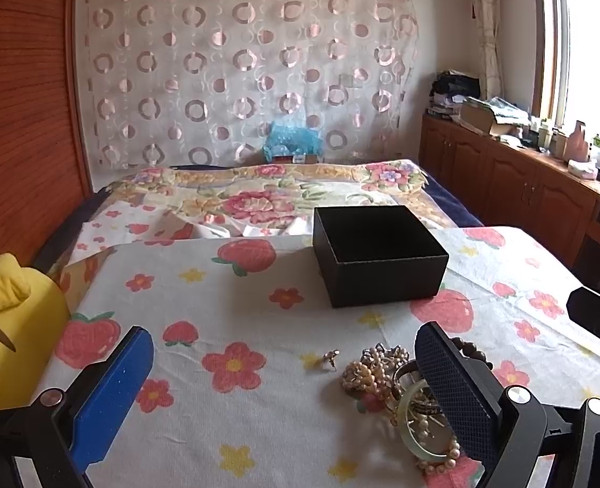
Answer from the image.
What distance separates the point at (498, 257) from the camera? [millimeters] 427
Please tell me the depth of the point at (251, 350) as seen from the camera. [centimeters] 28.5
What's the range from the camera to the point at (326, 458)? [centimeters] 19.6
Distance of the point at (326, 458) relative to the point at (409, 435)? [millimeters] 61
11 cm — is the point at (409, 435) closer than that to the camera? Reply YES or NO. NO
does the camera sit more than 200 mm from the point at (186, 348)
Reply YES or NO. YES
